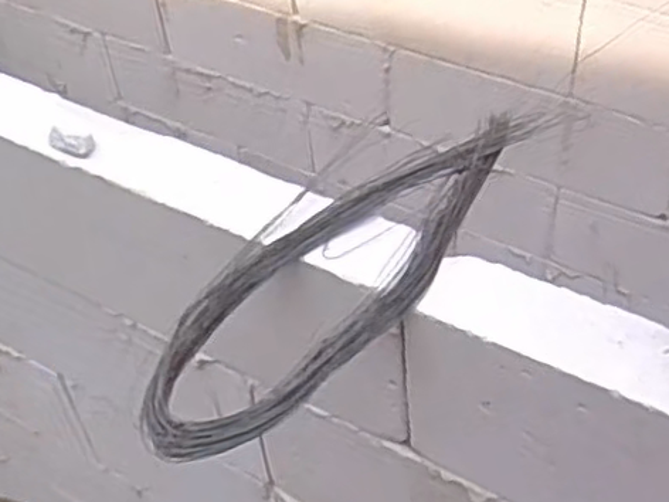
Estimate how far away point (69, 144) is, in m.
0.755
